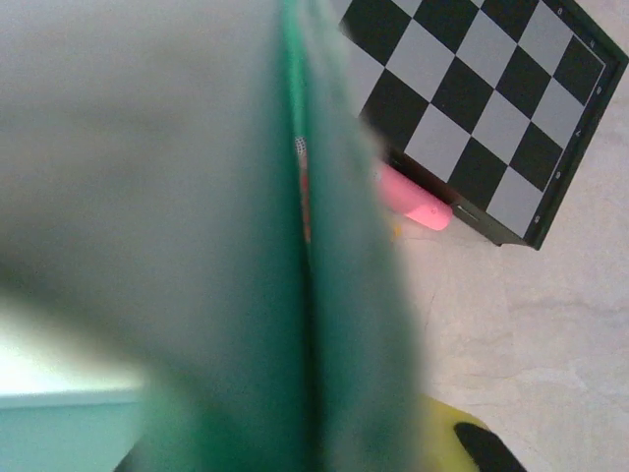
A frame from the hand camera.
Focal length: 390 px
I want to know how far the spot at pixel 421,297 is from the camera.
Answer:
Its depth is about 0.316 meters.
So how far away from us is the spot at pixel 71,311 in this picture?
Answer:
Estimated at 0.234 meters.
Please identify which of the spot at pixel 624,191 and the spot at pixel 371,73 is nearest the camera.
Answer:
Pretty sure it's the spot at pixel 371,73.
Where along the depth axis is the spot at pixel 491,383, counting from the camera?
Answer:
Close to 0.343 meters.
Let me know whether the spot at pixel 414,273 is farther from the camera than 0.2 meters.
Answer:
Yes.
